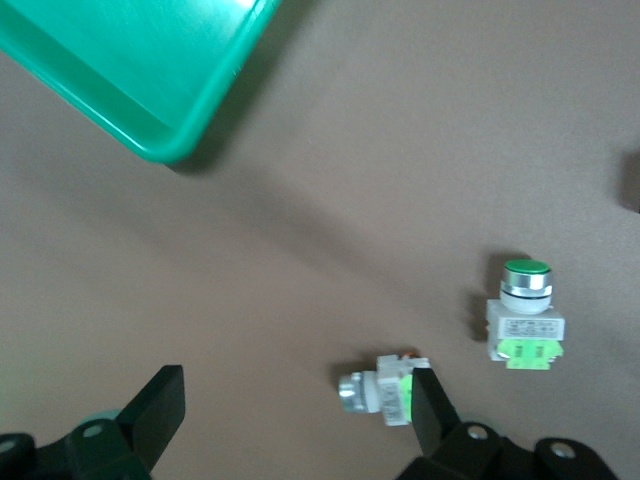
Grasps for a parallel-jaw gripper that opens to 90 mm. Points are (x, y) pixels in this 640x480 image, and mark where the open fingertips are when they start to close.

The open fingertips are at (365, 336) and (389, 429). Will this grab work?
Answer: Yes

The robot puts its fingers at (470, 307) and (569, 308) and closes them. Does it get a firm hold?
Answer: Yes

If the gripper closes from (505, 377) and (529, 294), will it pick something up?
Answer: No

